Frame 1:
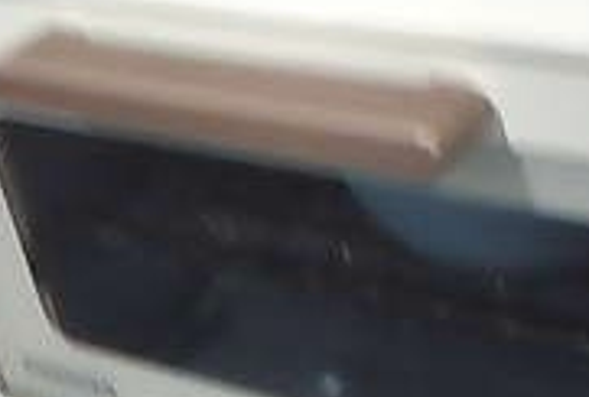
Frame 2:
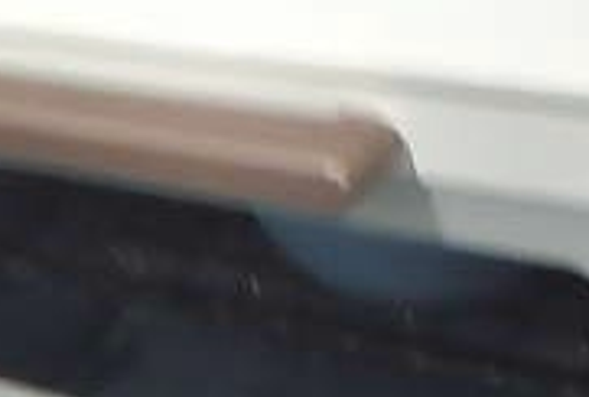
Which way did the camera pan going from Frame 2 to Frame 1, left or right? Left
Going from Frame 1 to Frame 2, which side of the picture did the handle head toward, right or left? Left
